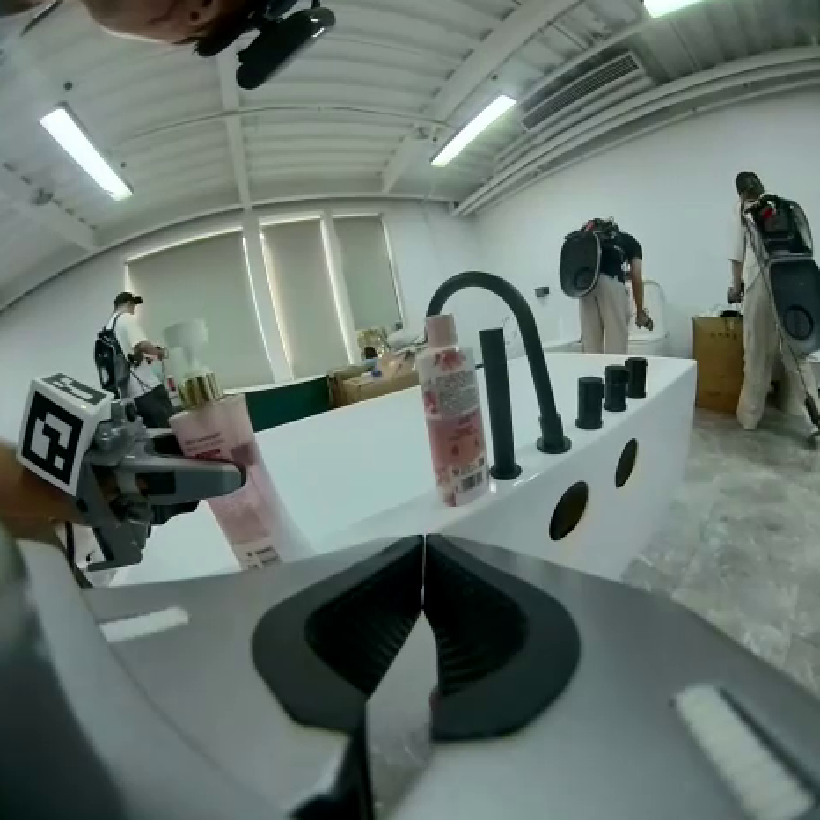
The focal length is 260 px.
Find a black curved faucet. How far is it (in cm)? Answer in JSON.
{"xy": [555, 442], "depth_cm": 34.7}
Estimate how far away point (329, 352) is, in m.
3.07
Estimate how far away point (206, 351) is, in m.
2.40
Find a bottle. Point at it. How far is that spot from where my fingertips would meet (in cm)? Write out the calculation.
Where the fingertips would meet: at (412, 531), depth ≈ 10.7 cm
Bottle: at (449, 379), depth ≈ 24.7 cm
Ahead = object depth - fingertip depth = 24.7 - 10.7 = 14.0 cm
Right of the fingertips ≈ 2.6 cm
Down from the fingertips ≈ -7.8 cm
Straight-line distance = √(ahead² + right² + down²) = √(14.0² + 2.6² + (-7.8)²) = 16.2 cm
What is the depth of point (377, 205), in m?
2.85
